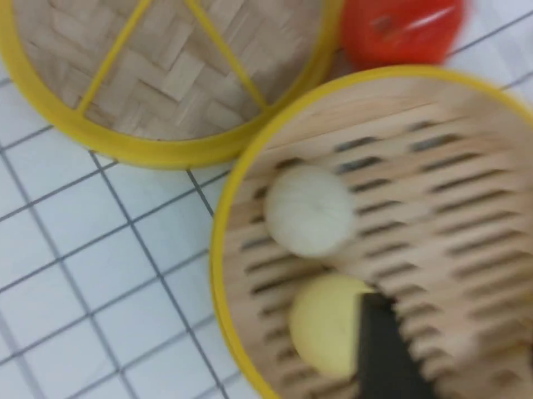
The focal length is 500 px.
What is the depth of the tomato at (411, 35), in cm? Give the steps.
Actual span: about 6.5 cm
Edge pixels: (340, 35), (458, 35)
Apparent span = 458 - 340 = 118 px
Distance from the camera = focal length * actual span / apparent span = 500 * 6.5 / 118 = 27.5 cm
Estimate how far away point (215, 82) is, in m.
0.298
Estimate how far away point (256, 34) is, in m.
0.302
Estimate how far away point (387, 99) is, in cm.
28.9
